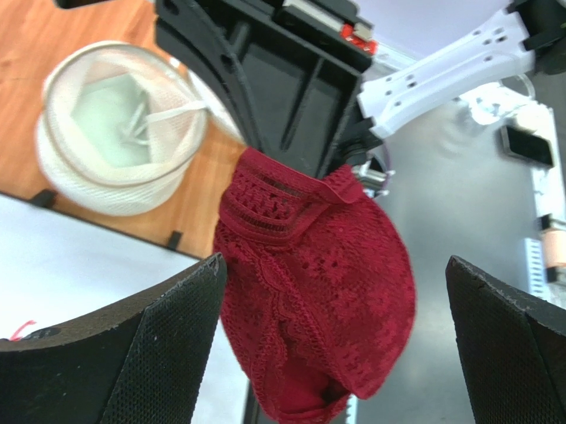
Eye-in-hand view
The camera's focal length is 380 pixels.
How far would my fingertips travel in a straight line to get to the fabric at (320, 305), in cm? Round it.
around 3cm
